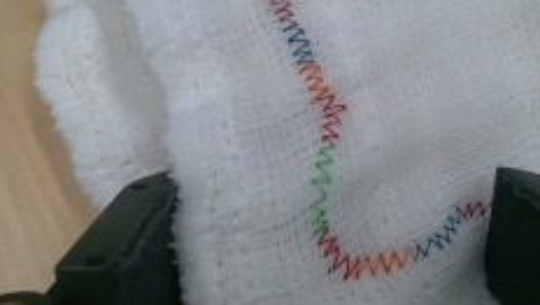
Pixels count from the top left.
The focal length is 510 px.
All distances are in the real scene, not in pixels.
Question: What distance is there between the point at [480, 287] and the point at [136, 84]?
Answer: 7.9 cm.

Question: What distance is there between the point at [96, 112] and the point at [415, 192]?
Answer: 6.4 cm.

Question: What distance is there between the point at [105, 24] and the point at [91, 282]?
Answer: 6.9 cm.

Question: the depth at the point at [480, 287]?
Answer: 9.3 cm.

